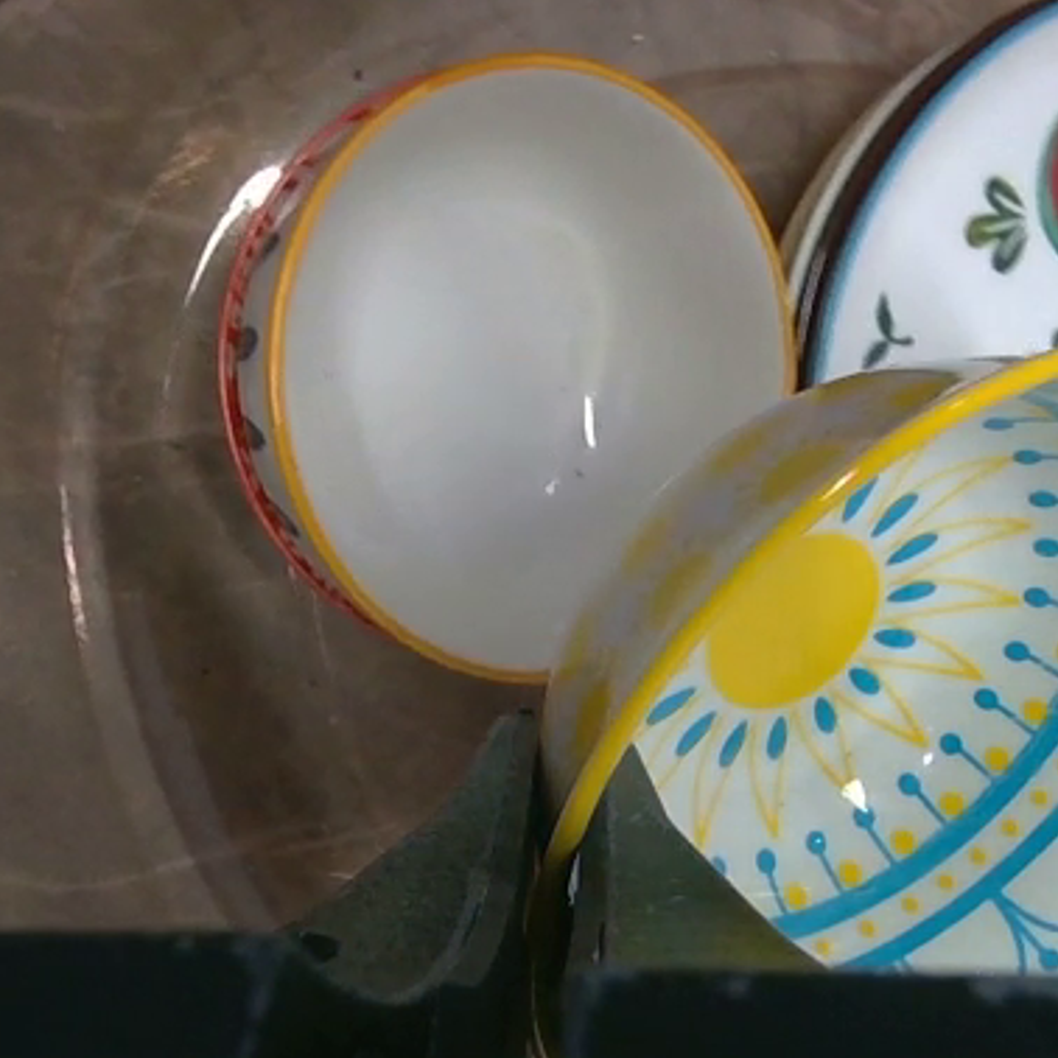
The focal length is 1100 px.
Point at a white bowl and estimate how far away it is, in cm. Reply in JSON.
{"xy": [530, 306], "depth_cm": 22.3}
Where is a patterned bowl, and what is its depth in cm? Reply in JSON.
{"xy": [953, 656], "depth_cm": 18.3}
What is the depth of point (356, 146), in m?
0.17
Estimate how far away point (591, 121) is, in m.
0.20
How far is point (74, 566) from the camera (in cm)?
24.8
